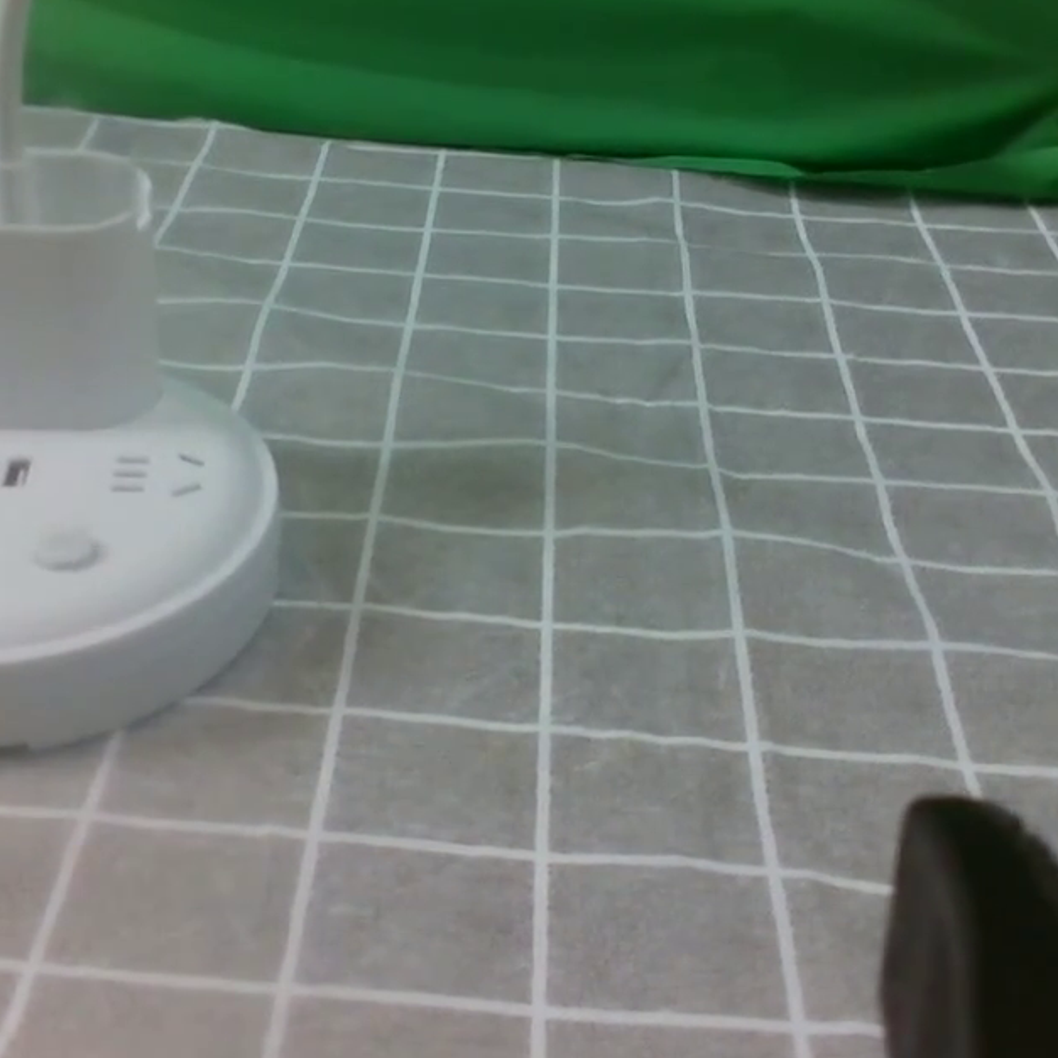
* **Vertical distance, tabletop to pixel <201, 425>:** 30 millimeters
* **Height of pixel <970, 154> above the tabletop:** 18 millimeters
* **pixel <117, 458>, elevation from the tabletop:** 30 millimeters
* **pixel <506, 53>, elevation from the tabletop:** 38 millimeters
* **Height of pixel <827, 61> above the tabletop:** 48 millimeters
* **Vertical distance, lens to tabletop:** 249 millimeters
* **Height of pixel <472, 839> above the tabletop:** 0 millimeters
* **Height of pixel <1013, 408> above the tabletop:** 0 millimeters
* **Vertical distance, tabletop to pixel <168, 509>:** 31 millimeters
